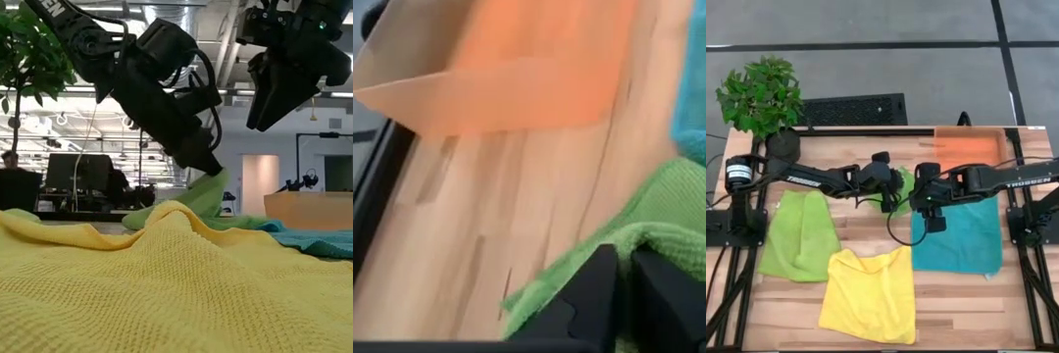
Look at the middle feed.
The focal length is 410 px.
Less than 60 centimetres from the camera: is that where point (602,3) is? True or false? True
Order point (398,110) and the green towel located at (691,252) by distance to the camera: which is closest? The green towel located at (691,252)
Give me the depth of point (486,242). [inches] Around 9.9 inches
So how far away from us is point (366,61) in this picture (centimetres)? Around 31.0 centimetres
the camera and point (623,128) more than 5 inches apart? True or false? True
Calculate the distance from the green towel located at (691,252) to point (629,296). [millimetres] Around 20 millimetres
